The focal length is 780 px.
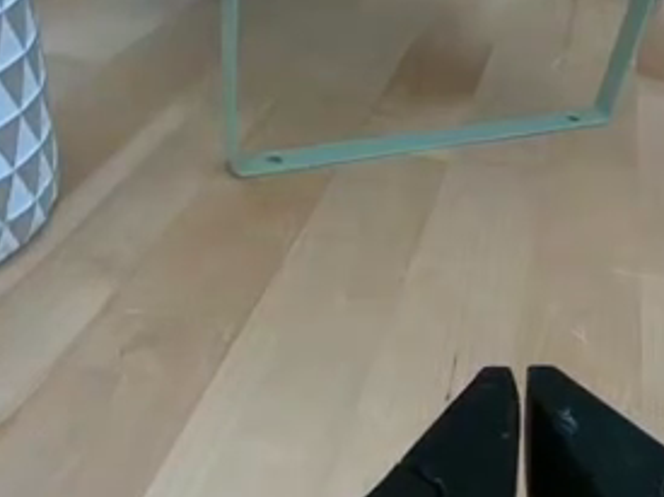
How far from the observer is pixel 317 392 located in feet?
0.840

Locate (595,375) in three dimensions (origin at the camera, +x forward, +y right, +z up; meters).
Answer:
(0.268, 0.094, -0.045)

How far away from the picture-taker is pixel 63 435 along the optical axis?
23.8cm

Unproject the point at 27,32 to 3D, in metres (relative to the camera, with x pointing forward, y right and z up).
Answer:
(0.277, -0.099, 0.072)

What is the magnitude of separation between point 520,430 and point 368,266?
226mm

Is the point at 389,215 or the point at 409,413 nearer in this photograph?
the point at 409,413

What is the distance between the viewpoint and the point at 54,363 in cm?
26.0

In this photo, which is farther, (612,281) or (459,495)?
(612,281)

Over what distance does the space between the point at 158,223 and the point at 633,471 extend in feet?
0.892

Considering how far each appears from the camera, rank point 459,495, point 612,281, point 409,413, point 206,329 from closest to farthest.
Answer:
point 459,495 → point 409,413 → point 206,329 → point 612,281

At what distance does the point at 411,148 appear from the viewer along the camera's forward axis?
383 mm

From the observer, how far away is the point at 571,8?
0.571 meters

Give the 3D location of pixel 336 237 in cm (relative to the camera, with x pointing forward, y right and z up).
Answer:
(32.3, 0.3, 0.4)

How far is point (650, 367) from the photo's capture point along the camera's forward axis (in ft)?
0.896

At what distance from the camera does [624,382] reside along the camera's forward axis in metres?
0.267

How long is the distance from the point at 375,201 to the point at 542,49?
0.732ft

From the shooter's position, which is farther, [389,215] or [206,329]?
[389,215]

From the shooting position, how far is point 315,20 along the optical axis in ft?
1.658

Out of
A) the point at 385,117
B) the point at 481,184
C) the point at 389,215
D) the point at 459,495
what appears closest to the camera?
the point at 459,495

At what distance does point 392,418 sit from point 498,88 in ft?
0.851

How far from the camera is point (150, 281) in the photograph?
29.5cm

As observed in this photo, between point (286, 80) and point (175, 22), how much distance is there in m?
0.095

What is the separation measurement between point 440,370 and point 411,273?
0.170 feet
